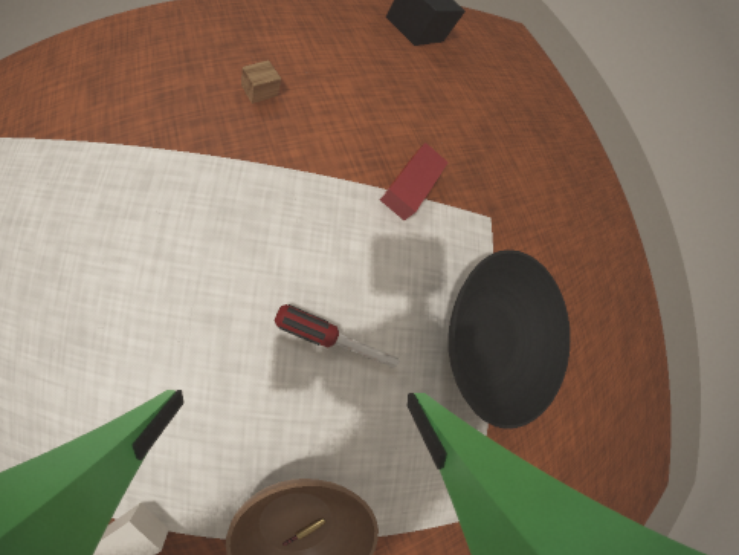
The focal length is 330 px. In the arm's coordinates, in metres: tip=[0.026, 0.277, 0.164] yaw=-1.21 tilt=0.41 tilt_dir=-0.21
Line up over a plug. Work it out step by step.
Plug: at (306, 531)
Where the gripper would land: (266, 371)
Error right in the image: about 0.026 m
Error up in the image: about -0.130 m
Image right, in the arm's axes = (cos(yaw), sin(yaw)) = (cos(-1.21), sin(-1.21)) = (0.353, -0.936)
Image up, in the arm's axes = (-sin(yaw), cos(yaw)) = (0.936, 0.353)
Move = error right * image right + error up * image up = 0.026 * (0.353, -0.936) + (-0.130) * (0.936, 0.353) = (-0.113, -0.070) m
New position = tip + move = (0.026, 0.277) + (-0.113, -0.070) = (-0.087, 0.207) m
Distance to move = sqrt((-0.113)^2 + (-0.070)^2) = 0.133 m
Already lined up (within 0.02 m)? 0.133 >= 0.02, so no
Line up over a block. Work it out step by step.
Block: at (125, 546)
Where the gripper would land: (266, 371)
Error right in the image: about -0.107 m
Error up in the image: about -0.136 m
Image right, in the arm's axes = (cos(yaw), sin(yaw)) = (cos(-1.21), sin(-1.21)) = (0.353, -0.936)
Image up, in the arm's axes = (-sin(yaw), cos(yaw)) = (0.936, 0.353)
Move = error right * image right + error up * image up = -0.107 * (0.353, -0.936) + (-0.136) * (0.936, 0.353) = (-0.165, 0.052) m
New position = tip + move = (0.026, 0.277) + (-0.165, 0.052) = (-0.139, 0.329) m
Distance to move = sqrt((-0.165)^2 + 0.052^2) = 0.173 m
Already lined up (within 0.02 m)? 0.173 >= 0.02, so no
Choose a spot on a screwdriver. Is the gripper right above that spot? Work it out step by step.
Screwdriver: at (325, 334)
Where the gripper would land: (266, 371)
Error right in the image: about 0.041 m
Error up in the image: about 0.027 m
Image right, in the arm's axes = (cos(yaw), sin(yaw)) = (cos(-1.21), sin(-1.21)) = (0.353, -0.936)
Image up, in the arm's axes = (-sin(yaw), cos(yaw)) = (0.936, 0.353)
Move = error right * image right + error up * image up = 0.041 * (0.353, -0.936) + 0.027 * (0.936, 0.353) = (0.040, -0.029) m
New position = tip + move = (0.026, 0.277) + (0.040, -0.029) = (0.066, 0.248) m
Distance to move = sqrt(0.040^2 + (-0.029)^2) = 0.049 m
Lined up (within 0.02 m)? 0.049 >= 0.02, so no
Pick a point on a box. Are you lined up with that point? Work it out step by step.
Box: at (423, 12)
Where the gripper would land: (266, 371)
Error right in the image: about 0.162 m
Error up in the image: about 0.394 m
Image right, in the arm's axes = (cos(yaw), sin(yaw)) = (cos(-1.21), sin(-1.21)) = (0.353, -0.936)
Image up, in the arm's axes = (-sin(yaw), cos(yaw)) = (0.936, 0.353)
Move = error right * image right + error up * image up = 0.162 * (0.353, -0.936) + 0.394 * (0.936, 0.353) = (0.426, -0.013) m
New position = tip + move = (0.026, 0.277) + (0.426, -0.013) = (0.452, 0.264) m
Distance to move = sqrt(0.426^2 + (-0.013)^2) = 0.426 m
Lined up (within 0.02 m)? 0.426 >= 0.02, so no
